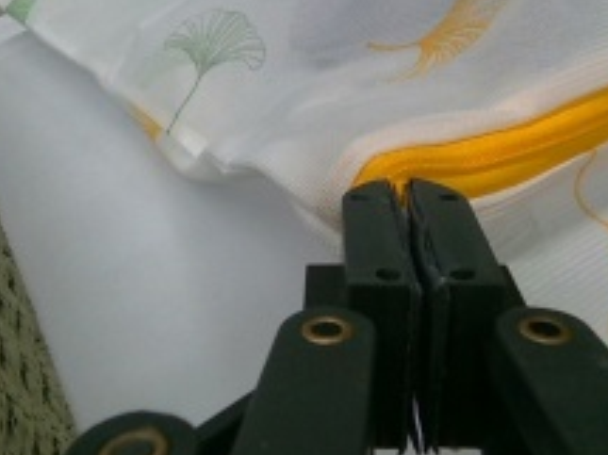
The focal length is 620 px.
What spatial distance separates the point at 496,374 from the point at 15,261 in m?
0.235

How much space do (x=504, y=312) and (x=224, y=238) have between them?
175 millimetres

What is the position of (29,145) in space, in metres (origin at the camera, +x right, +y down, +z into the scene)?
(-0.137, -0.042, 0.314)

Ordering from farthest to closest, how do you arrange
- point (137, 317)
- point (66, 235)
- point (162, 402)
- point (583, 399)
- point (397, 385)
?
point (66, 235) → point (137, 317) → point (162, 402) → point (397, 385) → point (583, 399)

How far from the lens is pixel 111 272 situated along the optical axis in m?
0.244

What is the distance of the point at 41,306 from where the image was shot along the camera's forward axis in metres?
0.240

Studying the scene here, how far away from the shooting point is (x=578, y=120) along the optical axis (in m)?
0.165

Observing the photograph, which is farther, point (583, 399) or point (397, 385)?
point (397, 385)

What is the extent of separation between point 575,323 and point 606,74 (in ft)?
0.434

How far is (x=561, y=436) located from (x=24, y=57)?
0.397 m

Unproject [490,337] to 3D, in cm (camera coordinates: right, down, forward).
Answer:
(2.3, 1.3, 7.4)

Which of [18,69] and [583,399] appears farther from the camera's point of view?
[18,69]

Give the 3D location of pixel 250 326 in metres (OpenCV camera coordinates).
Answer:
(-0.018, 0.033, 0.212)

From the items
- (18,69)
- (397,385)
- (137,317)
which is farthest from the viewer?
(18,69)

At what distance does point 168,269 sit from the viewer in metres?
0.238

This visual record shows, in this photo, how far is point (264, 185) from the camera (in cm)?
25.7

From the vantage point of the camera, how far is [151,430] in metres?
0.061

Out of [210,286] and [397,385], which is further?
[210,286]

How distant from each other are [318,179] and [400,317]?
8.1 centimetres

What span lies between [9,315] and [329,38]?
15.4 cm

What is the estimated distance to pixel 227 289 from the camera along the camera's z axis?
0.225 m

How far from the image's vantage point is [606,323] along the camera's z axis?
173mm

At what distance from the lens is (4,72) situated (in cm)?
37.3
